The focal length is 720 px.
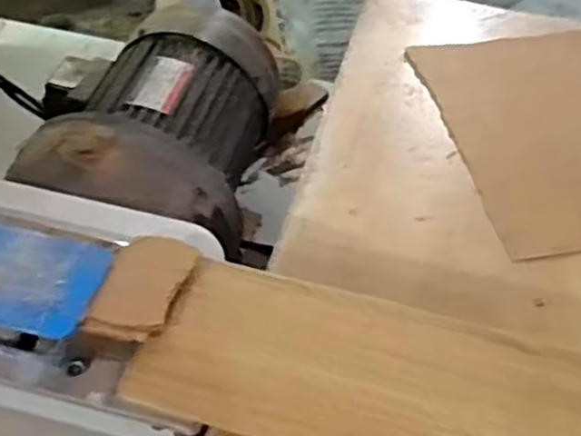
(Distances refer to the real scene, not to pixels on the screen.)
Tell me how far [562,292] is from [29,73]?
955 mm

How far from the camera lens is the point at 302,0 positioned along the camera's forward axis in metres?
1.637

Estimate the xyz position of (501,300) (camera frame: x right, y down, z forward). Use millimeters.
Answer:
(202, 79, 681)

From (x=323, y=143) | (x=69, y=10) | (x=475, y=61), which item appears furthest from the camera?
(x=69, y=10)

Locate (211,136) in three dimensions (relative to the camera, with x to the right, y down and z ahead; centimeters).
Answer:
(-9.0, -9.2, 82.0)

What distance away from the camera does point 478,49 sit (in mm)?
921

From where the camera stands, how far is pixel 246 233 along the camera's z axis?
3.227 ft

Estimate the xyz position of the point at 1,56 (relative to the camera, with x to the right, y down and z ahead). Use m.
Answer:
(-0.488, -0.272, 1.242)

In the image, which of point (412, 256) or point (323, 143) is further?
point (323, 143)

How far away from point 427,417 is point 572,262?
325 mm

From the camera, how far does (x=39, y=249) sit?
1.784ft

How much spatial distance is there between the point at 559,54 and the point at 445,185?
0.266m

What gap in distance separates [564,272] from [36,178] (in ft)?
1.709

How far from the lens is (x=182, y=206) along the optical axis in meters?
0.707

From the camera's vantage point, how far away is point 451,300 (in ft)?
2.216

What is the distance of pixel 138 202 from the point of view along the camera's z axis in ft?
2.202

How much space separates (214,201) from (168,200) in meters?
0.062

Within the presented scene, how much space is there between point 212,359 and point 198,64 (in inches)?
16.84

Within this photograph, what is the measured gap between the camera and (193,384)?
499 millimetres

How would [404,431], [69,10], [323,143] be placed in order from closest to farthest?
[404,431], [323,143], [69,10]

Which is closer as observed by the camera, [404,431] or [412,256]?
[404,431]

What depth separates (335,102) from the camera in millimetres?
873
